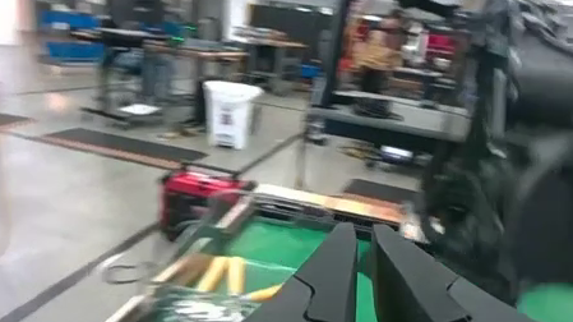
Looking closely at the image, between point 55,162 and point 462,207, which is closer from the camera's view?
point 462,207

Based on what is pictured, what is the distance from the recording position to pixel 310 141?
4.052 ft

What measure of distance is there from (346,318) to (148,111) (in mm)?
4696

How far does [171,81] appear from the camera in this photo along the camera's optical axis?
15.975 ft

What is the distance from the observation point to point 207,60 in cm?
493.0

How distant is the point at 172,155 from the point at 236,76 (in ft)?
6.624

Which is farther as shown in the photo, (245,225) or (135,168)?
(135,168)

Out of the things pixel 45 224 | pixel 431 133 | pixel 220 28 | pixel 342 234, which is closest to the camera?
pixel 342 234

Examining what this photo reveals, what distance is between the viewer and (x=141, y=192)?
2.914 meters

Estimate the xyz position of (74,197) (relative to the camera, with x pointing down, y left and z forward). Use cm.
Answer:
(23.0, 132.3, 272.3)

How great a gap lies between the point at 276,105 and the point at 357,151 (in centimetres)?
181.2

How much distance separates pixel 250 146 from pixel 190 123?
79.5cm

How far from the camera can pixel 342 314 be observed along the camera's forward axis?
0.060 meters

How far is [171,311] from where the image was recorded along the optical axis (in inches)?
18.86

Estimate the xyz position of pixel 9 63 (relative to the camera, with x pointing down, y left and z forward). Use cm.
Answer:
(-127.9, 361.0, 577.5)

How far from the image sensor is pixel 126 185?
2.981 m

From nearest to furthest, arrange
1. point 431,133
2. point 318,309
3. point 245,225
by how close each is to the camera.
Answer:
point 318,309, point 245,225, point 431,133

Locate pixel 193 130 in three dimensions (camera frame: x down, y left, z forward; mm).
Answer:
(-310, 951, 4403)

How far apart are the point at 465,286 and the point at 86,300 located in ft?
6.611

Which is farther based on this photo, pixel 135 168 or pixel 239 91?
pixel 239 91

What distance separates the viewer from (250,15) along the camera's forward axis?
5.505m

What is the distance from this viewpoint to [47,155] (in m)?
3.375

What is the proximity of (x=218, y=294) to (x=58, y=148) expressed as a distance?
347.4cm
